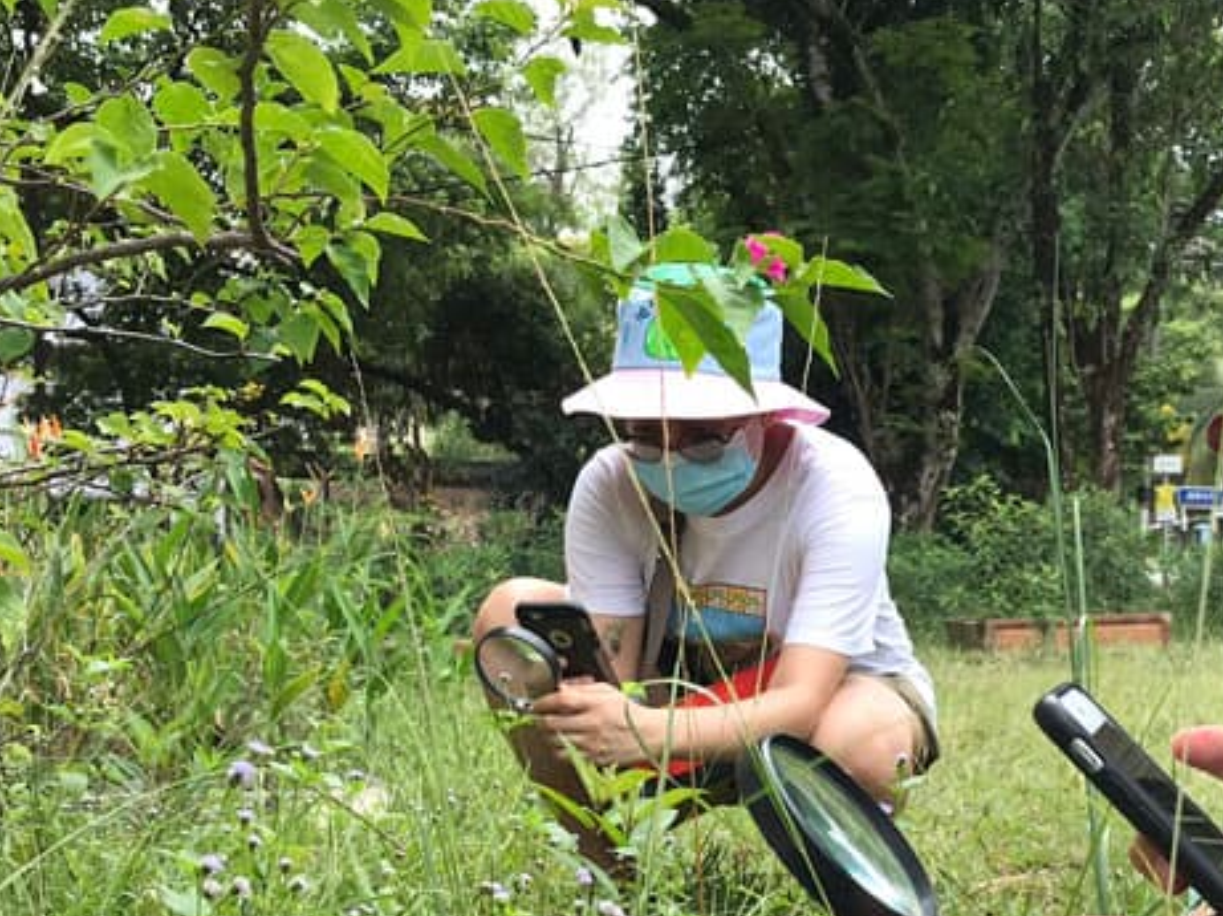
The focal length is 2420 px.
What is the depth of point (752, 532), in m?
3.557
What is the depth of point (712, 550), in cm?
358.3
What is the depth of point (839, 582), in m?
3.365
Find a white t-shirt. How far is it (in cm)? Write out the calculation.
Pixel: (757, 558)
Endpoints: (566, 524), (890, 585)
Span in pixels = sqrt((890 - 566)**2 + (585 - 524)**2) = 330 px
True span ~ 48.3 cm
Depth = focal length * true span / span in pixels = 2420 * 48.3 / 330 = 354.2 cm
